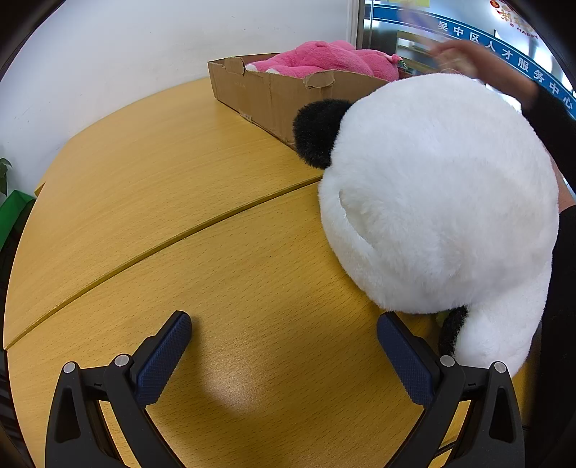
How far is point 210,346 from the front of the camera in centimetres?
10.1

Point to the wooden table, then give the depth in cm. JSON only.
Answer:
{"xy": [180, 202], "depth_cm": 16.3}

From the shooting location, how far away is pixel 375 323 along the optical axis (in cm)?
10.8

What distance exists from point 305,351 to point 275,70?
0.38 meters

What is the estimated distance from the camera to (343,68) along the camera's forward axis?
28.6 centimetres

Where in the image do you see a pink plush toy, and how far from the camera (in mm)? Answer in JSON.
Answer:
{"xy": [324, 59], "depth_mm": 273}

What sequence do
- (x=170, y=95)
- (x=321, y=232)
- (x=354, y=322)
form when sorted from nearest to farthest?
(x=354, y=322), (x=321, y=232), (x=170, y=95)

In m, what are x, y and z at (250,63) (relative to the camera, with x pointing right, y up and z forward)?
(-0.064, 0.339, 0.297)

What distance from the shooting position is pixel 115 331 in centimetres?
10.0

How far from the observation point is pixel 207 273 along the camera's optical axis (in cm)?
12.6

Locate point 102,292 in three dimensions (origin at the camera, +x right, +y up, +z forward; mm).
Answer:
(-130, -31, 115)

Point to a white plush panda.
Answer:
(436, 194)

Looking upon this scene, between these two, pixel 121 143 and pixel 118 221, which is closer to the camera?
pixel 118 221

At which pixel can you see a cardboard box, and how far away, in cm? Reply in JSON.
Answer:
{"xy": [274, 97], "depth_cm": 17.8}

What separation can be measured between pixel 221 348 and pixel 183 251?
6.9 cm

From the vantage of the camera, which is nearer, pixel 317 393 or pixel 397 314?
pixel 317 393

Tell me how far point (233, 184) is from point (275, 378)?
0.476 ft

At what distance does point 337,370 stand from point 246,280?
70 mm

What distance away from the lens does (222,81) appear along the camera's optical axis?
26.3cm

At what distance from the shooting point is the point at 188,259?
0.432 feet

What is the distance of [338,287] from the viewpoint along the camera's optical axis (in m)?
0.12
